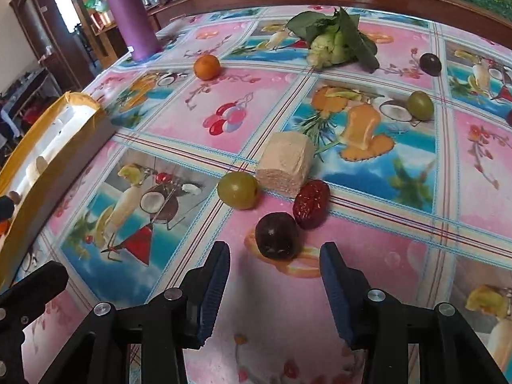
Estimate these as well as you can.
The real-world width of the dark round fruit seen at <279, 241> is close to 0.024 m.
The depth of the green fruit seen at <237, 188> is 0.143 m.
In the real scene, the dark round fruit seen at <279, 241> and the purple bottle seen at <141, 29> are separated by 0.461 m, point to point.
